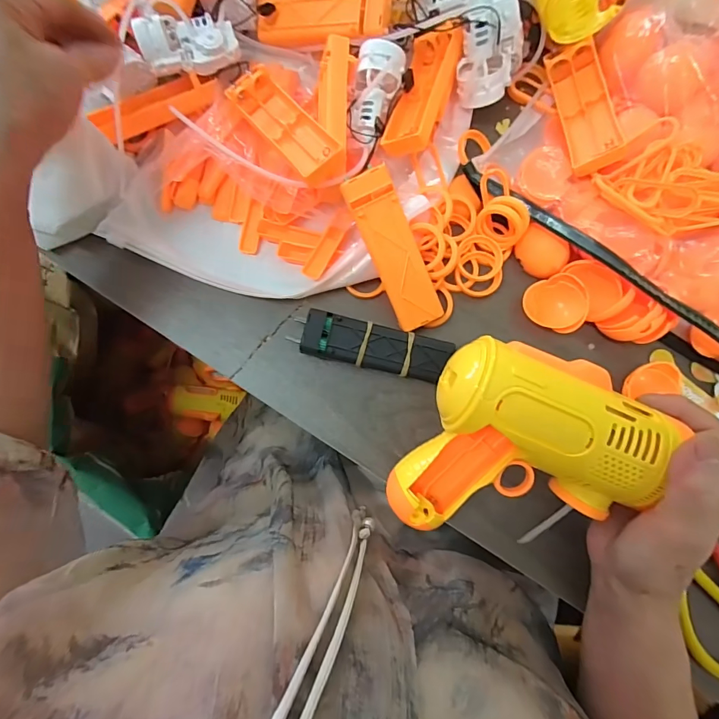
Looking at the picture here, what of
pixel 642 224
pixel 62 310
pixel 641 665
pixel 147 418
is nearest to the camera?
pixel 641 665

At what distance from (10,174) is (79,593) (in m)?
0.213

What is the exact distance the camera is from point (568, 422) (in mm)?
209

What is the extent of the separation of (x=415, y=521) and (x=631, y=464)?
120 millimetres

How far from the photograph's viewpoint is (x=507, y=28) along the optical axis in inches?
11.33

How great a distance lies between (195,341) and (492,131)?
0.296 m

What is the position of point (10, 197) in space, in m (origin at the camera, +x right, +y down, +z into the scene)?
(-0.190, -0.088, 0.218)

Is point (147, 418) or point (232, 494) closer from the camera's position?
point (232, 494)

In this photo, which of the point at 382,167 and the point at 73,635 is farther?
the point at 382,167

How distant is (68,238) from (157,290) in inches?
2.94

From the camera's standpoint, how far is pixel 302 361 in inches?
12.00

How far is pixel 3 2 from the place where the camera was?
200mm

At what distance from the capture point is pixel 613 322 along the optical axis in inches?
11.55

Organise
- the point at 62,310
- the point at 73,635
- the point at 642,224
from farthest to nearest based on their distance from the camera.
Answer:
1. the point at 62,310
2. the point at 642,224
3. the point at 73,635

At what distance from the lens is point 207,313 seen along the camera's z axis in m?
0.307

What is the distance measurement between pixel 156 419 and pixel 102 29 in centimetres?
61.1

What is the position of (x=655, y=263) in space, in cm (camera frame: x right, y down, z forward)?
(21.2, -6.9, 28.9)

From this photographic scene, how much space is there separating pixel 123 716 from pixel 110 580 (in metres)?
0.072

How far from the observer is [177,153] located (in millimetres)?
316

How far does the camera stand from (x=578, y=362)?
230 mm

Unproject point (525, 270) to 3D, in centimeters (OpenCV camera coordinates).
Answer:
(13.0, -7.0, 31.5)

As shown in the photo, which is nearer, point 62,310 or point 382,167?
point 382,167

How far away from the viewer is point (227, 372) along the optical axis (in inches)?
11.87
